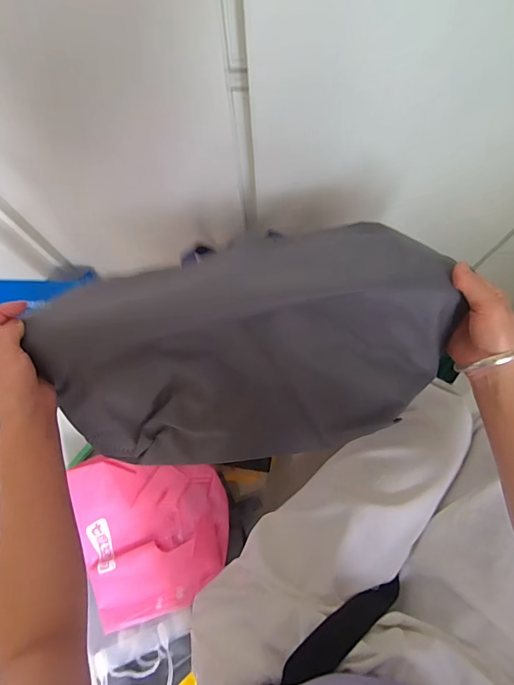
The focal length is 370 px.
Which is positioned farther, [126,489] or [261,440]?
[126,489]

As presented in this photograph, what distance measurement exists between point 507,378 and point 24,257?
762 millimetres

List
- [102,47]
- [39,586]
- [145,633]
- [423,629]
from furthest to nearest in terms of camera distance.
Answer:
1. [145,633]
2. [102,47]
3. [423,629]
4. [39,586]

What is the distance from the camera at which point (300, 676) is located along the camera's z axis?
0.34 meters

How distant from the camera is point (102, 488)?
26.45 inches

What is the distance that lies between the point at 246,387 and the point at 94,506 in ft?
1.55

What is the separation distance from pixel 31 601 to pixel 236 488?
64.2 centimetres

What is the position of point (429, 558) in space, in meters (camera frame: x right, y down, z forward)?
(0.194, 0.243, 0.412)

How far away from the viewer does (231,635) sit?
14.89 inches

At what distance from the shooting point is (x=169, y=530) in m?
0.66

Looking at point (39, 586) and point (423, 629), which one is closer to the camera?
point (39, 586)

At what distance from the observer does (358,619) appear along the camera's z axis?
379mm

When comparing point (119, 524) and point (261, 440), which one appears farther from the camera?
point (119, 524)

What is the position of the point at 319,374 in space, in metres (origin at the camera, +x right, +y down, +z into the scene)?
(0.063, 0.033, 0.369)

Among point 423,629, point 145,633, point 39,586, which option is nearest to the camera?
point 39,586

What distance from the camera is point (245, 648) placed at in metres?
0.37

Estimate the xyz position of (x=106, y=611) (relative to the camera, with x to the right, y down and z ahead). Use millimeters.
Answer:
(-263, 472, 643)

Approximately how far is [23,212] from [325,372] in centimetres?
56.1

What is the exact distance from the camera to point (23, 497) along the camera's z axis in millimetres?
316

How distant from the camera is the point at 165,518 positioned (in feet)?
2.18

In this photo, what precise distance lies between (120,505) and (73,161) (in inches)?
22.74

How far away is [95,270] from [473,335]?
27.91 inches

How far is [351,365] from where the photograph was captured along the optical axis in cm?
35.8
